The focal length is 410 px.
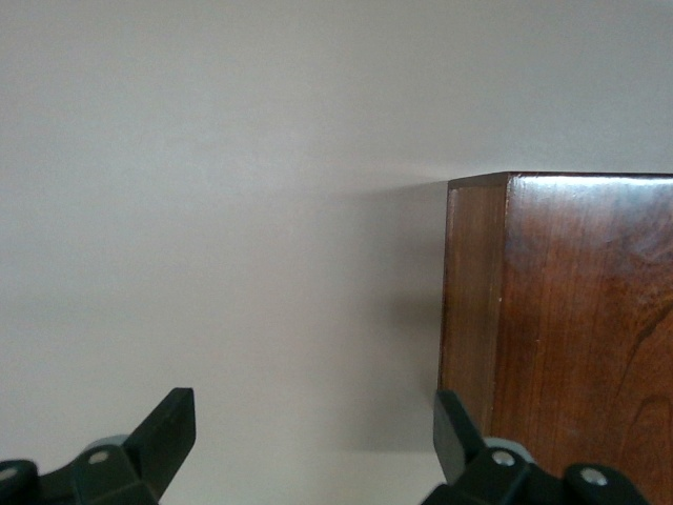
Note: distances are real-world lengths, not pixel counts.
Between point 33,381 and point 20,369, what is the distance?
1.00 inches

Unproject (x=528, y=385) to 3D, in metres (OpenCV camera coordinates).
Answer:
(0.177, 0.120, 0.379)

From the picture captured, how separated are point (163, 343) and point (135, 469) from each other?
548mm

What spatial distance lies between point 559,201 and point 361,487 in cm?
51.6

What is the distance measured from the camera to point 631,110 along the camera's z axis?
544mm

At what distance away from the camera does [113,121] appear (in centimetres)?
55.9

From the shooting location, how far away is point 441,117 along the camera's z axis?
550 millimetres

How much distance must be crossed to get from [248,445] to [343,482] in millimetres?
158

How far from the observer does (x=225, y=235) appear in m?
0.579

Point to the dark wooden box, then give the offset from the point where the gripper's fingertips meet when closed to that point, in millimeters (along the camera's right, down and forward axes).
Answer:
[556,315], offset (208, -9, 205)

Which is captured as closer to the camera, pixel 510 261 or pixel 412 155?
pixel 510 261

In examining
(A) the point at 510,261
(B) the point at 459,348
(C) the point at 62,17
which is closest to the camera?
(A) the point at 510,261

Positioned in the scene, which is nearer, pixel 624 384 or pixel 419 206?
pixel 624 384

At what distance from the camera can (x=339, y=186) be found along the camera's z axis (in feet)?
1.857

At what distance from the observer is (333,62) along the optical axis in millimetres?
543

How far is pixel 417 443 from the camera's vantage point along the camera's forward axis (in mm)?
617

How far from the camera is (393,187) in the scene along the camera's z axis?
1.852 ft

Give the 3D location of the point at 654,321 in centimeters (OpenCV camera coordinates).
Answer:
(28.7, 5.9, 36.8)
